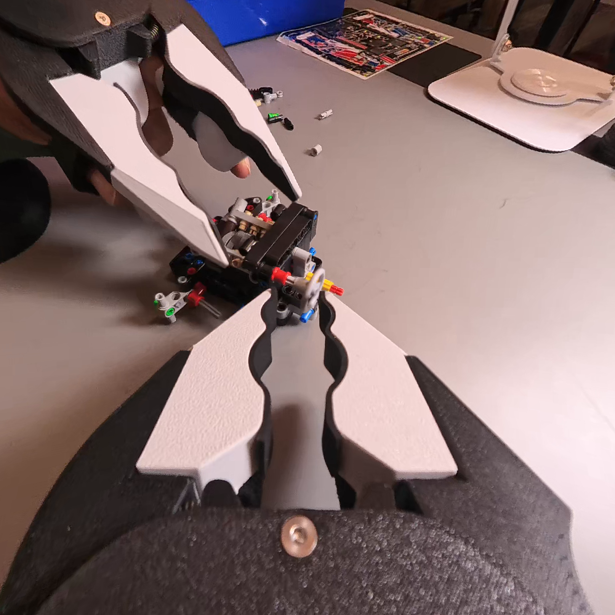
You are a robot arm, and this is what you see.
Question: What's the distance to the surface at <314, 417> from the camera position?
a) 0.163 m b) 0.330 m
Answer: a) 0.163 m

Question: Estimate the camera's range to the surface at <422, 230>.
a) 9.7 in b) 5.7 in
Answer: a) 9.7 in

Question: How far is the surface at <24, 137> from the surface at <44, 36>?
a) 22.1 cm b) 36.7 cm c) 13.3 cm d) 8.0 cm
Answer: d) 8.0 cm

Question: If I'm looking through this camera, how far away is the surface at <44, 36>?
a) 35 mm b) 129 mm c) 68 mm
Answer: b) 129 mm

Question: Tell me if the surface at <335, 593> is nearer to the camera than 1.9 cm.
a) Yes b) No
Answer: b) No

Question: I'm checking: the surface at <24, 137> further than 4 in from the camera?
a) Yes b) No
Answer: a) Yes

